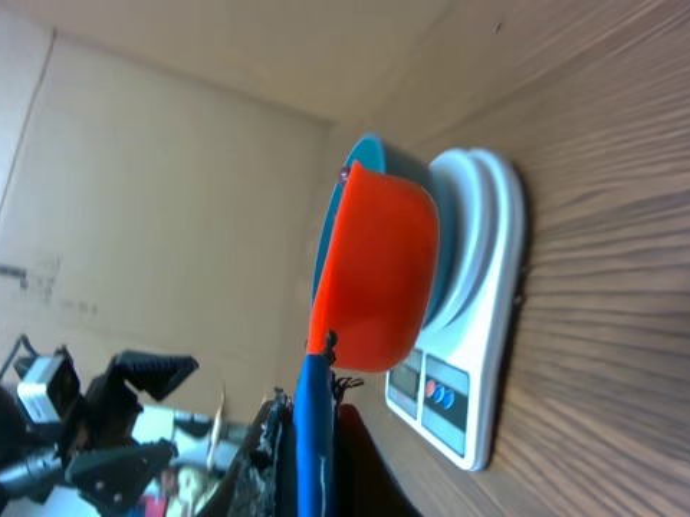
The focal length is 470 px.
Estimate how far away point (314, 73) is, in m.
0.844
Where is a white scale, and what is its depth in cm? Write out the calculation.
Location: (442, 387)
Edges: (433, 444), (482, 149)
Size in the image = sqrt((482 - 433)**2 + (444 - 149)**2) = 299 px
Actual size ~ 21.6 cm
Distance from the camera = focal length * actual size / size in the image = 470 * 21.6 / 299 = 34.0 cm
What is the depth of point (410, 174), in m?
0.303
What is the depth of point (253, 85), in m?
0.978
